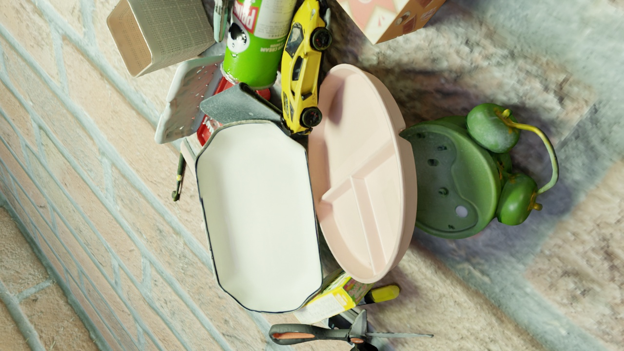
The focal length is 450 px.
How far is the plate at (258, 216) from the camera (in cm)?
60.1
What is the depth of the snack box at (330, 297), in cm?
60.4
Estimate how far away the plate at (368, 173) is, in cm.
47.8
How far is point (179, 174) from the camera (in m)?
0.886
